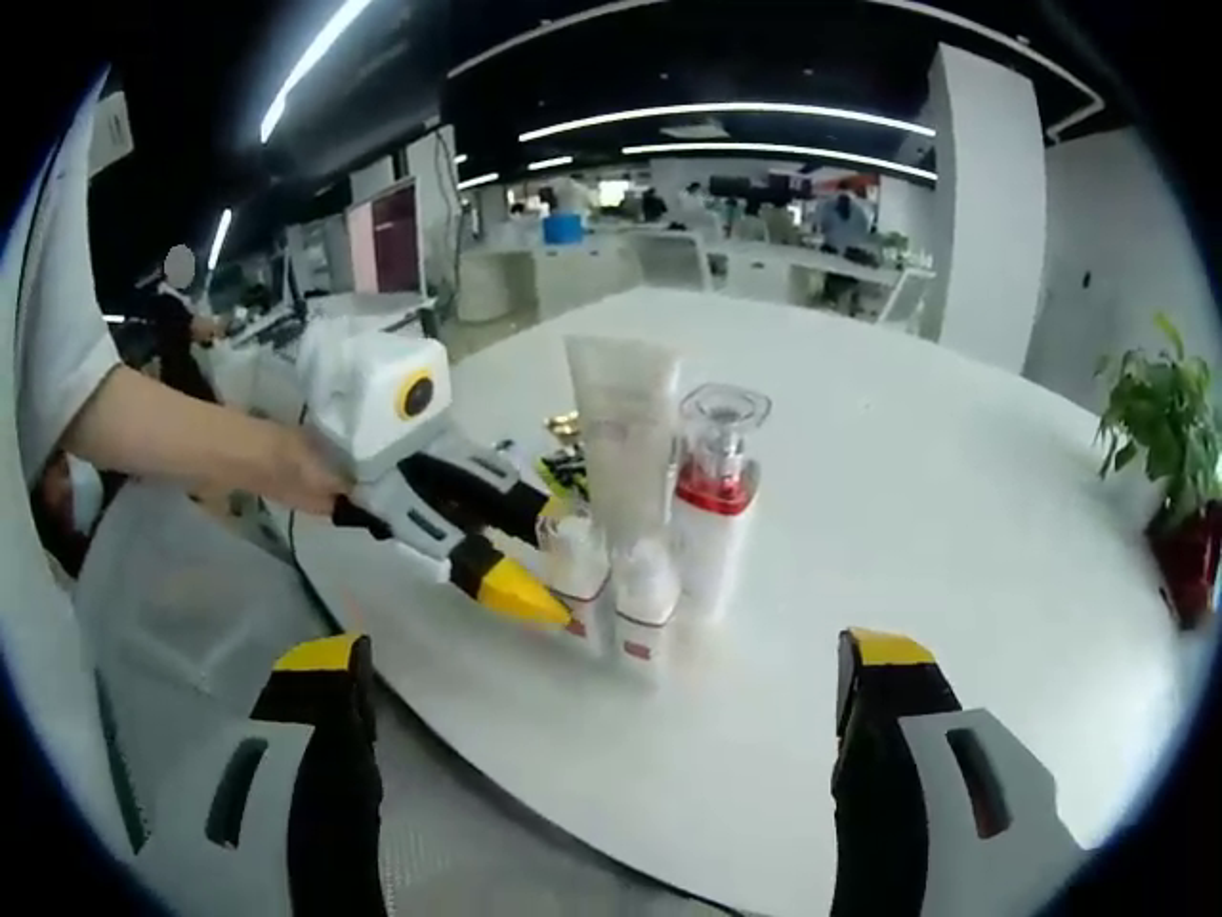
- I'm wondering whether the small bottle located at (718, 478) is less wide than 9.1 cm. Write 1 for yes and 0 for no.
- 1
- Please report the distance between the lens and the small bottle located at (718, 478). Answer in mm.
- 184 mm
